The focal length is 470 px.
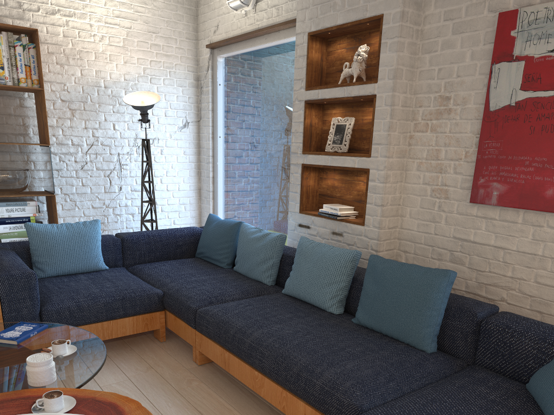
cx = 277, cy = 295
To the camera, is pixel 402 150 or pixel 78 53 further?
pixel 78 53

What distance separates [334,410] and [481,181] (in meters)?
1.54

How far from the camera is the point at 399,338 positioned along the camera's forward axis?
2440 millimetres

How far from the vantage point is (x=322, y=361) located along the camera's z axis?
221 cm

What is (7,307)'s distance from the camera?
2721mm

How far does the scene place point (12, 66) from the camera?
365 centimetres

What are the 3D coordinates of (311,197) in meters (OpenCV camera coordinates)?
(0.27, -0.76, 3.67)

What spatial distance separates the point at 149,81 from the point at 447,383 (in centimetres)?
407

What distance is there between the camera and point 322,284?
2.88 metres

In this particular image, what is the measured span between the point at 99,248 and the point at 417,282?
2.43m

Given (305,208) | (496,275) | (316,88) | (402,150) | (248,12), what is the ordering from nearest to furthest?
1. (496,275)
2. (402,150)
3. (316,88)
4. (305,208)
5. (248,12)

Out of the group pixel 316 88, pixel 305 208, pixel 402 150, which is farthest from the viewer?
pixel 305 208

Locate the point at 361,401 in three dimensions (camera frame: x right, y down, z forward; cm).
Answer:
(35, 44, 194)

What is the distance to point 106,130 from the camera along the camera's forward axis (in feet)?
14.7

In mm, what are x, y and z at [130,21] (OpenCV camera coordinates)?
(-1356, -2541, 4370)

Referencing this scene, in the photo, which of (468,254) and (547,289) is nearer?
(547,289)

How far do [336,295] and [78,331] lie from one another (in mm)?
1460

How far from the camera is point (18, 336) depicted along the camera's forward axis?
2.34 metres

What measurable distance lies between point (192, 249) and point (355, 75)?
78.7 inches

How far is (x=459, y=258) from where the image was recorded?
9.22 ft

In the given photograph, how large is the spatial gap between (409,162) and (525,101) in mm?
764

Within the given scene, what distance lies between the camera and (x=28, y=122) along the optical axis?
13.4 ft

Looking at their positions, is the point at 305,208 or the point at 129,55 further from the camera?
the point at 129,55
